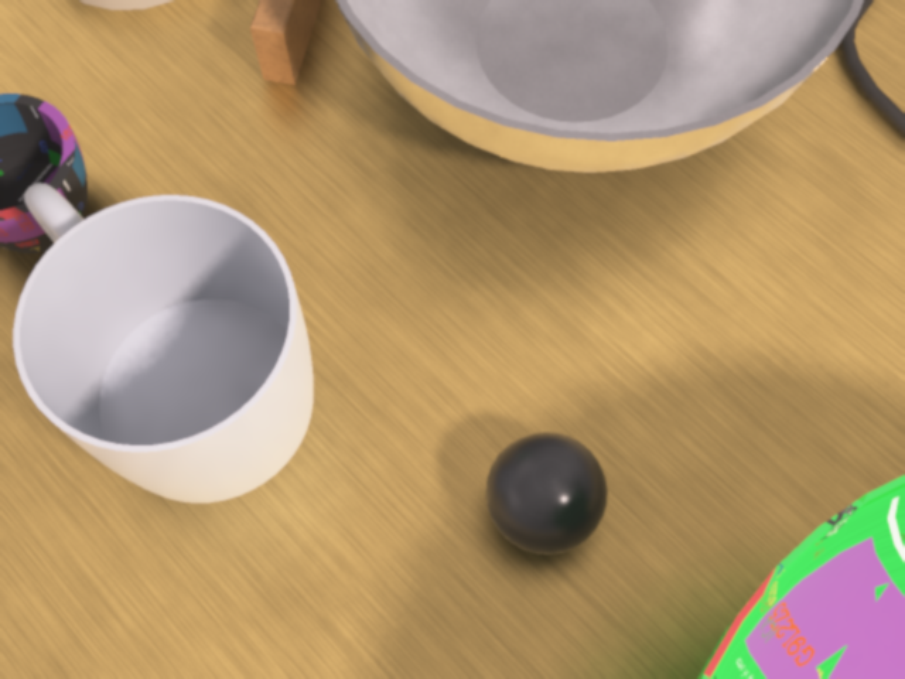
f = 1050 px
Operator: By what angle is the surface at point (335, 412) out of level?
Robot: 0 degrees
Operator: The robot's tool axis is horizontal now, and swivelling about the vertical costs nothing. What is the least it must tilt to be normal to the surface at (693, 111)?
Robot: 50 degrees
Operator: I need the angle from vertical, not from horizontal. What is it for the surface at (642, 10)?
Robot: 90 degrees
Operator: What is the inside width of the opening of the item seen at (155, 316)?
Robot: 79 millimeters
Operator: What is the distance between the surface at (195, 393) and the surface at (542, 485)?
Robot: 129 millimeters
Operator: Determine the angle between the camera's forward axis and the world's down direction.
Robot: 23 degrees
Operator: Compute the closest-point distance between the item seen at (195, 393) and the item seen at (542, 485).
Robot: 65 millimeters
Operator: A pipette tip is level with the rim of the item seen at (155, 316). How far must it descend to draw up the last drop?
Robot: 65 millimeters
